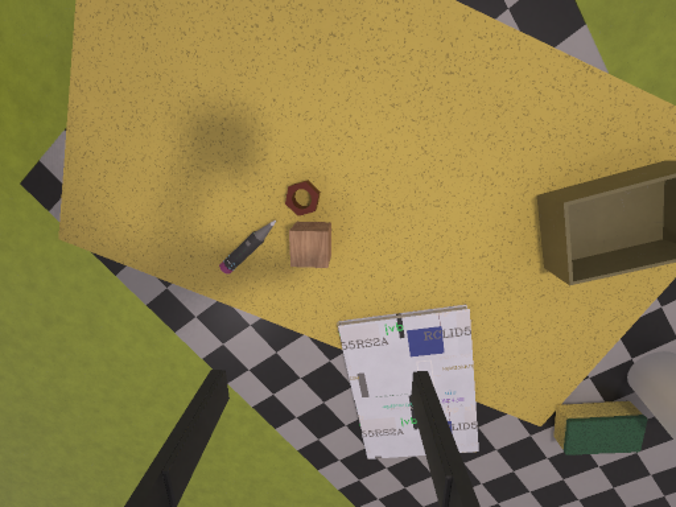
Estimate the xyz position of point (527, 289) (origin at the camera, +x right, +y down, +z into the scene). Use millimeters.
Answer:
(216, 41, 346)

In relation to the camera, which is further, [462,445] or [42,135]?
[42,135]

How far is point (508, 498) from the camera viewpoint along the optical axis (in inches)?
18.28

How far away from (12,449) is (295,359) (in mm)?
2316

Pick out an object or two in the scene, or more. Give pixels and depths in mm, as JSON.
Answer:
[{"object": "nut", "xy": [296, 203], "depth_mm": 325}, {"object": "sponge", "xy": [600, 428], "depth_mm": 370}, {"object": "marker", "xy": [244, 248], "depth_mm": 338}, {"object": "book", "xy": [390, 370], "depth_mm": 385}, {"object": "tray", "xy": [610, 225], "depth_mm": 313}, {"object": "cube", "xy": [310, 244], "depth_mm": 306}]

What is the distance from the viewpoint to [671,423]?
31.2cm

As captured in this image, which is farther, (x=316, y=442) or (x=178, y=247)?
(x=316, y=442)

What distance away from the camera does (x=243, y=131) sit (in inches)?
12.26

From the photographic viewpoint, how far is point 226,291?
376 millimetres

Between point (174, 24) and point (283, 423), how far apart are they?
497 mm

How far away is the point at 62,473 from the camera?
66.54 inches

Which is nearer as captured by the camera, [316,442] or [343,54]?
[343,54]

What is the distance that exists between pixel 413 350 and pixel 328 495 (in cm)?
167.9

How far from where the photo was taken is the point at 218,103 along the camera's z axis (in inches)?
11.98

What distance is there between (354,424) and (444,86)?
0.44 metres

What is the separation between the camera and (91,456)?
162.2cm

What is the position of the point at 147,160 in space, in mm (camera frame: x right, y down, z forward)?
(-207, -101, 329)

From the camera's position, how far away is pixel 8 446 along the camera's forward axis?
5.407 feet
